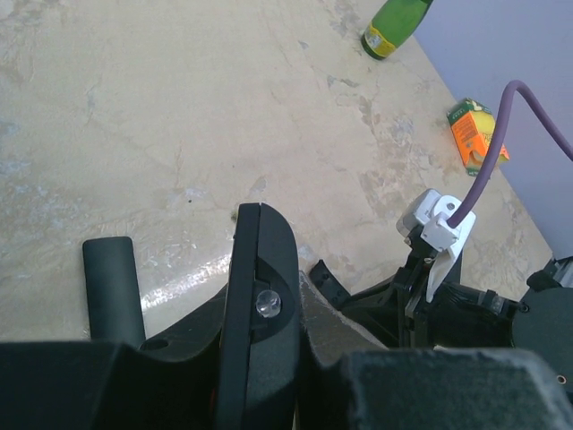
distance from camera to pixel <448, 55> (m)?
~0.741 metres.
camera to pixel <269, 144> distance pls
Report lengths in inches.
~17.0 inches.
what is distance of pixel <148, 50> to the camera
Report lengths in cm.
~39.7 centimetres.
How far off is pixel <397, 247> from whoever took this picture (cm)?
~47.3 centimetres.
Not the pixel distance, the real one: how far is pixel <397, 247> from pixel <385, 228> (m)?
~0.030 metres.
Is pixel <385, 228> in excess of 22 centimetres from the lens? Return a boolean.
True
